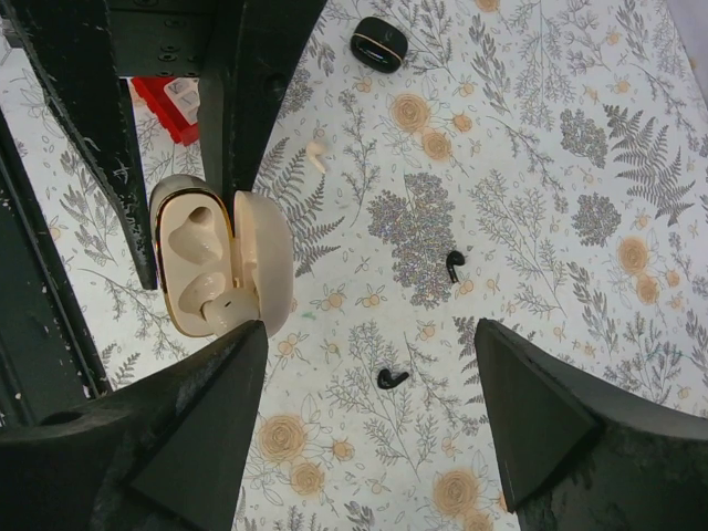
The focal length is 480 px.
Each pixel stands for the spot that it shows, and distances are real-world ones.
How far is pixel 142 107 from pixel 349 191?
19.2 centimetres

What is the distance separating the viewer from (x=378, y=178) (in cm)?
45.7

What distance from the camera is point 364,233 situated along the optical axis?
1.472 ft

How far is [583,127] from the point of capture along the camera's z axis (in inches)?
20.22

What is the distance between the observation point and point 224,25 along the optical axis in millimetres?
137

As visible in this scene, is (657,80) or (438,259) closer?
(438,259)

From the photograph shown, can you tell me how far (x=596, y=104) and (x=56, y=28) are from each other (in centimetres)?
54.7

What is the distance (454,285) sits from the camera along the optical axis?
18.20 inches

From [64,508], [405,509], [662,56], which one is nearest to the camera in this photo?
[64,508]

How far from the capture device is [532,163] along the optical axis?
0.495m

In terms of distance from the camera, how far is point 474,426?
452 millimetres

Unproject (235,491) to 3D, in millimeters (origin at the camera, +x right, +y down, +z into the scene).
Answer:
(-29, 56, 118)

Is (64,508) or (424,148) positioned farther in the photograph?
(424,148)

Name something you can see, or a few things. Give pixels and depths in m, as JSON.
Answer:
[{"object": "desk", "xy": [585, 133], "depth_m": 0.513}, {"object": "closed black case", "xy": [378, 42], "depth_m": 0.446}]

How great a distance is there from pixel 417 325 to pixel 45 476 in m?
0.411

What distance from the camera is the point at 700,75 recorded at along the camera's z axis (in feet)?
1.842

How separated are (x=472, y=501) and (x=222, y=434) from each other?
0.409 meters

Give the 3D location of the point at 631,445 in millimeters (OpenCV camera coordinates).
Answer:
(35, 23, 58)
